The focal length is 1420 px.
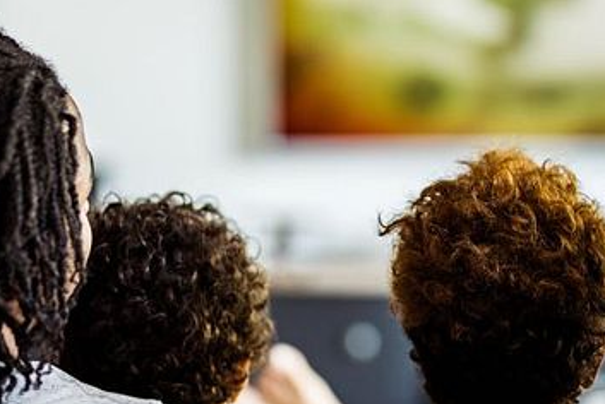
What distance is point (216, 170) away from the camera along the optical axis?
3.87 meters

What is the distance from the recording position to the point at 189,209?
1.27 meters

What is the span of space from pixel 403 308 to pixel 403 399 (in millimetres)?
2352

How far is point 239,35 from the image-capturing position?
12.6 ft

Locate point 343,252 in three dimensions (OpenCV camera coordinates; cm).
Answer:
(11, 13, 376)

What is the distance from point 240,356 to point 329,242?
253 cm

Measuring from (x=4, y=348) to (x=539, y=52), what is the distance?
3048 millimetres

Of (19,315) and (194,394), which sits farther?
(194,394)

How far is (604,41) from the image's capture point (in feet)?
12.3

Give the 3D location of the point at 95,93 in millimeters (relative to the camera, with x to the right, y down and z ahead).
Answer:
(-561, -295, 3875)

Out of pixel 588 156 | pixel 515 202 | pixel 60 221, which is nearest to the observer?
pixel 60 221

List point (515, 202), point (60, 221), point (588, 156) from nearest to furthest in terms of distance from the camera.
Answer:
point (60, 221) < point (515, 202) < point (588, 156)

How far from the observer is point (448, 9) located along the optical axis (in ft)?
12.4

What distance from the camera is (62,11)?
12.7ft

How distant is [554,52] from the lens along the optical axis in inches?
149

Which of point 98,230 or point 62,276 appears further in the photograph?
point 98,230

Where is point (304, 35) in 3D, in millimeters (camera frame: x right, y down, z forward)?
(5, -449, 3812)

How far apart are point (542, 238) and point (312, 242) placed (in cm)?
263

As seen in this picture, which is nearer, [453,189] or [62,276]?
[62,276]

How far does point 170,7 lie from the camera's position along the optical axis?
3841 mm

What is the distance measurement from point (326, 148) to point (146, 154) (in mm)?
490

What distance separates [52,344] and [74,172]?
4.4 inches

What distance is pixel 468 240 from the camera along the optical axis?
1.14 m
